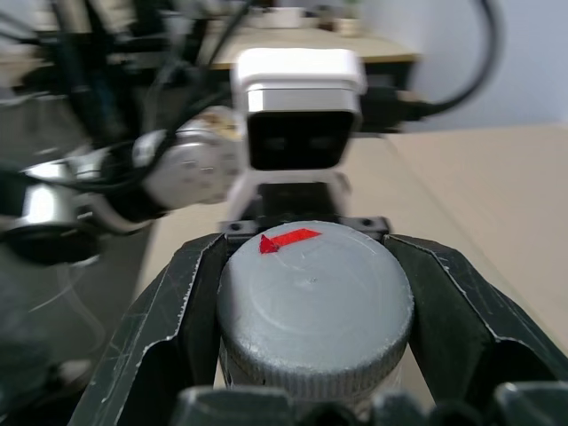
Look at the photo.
The span of the lid from edge to edge is 4.4 centimeters.
The distance between the camera and the lid comes out to 7.7 centimeters.
